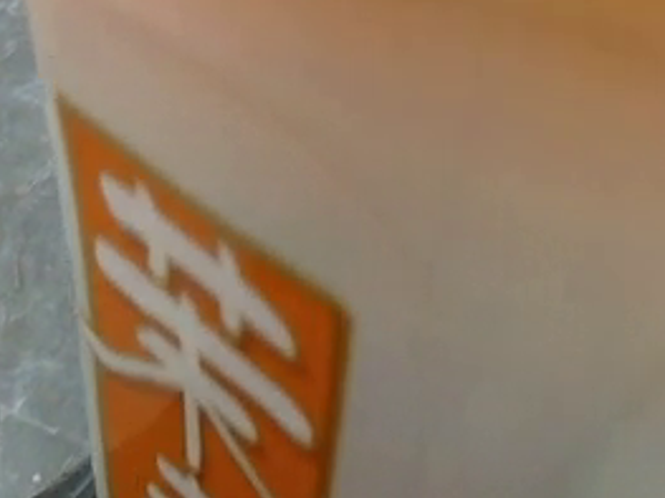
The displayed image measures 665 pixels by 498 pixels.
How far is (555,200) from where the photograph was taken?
0.155 feet

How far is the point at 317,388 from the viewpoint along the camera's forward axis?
0.055m

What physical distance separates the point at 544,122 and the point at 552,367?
0.043ft

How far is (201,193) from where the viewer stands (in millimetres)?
51

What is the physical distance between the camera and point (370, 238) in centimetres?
5.0

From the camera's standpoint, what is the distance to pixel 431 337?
2.02 inches

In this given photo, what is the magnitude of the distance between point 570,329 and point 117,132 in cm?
2.5

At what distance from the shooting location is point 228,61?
0.157 ft

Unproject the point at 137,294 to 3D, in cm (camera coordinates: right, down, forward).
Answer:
(-1.1, 0.3, 5.7)

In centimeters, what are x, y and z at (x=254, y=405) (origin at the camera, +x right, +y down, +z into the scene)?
(-0.5, 0.9, 5.7)

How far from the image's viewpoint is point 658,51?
0.045 metres

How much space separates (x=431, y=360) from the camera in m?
0.052

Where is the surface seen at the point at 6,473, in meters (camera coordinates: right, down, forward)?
(-0.137, 0.095, 0.412)

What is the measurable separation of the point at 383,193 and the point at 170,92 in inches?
0.45

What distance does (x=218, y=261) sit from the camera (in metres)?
0.053
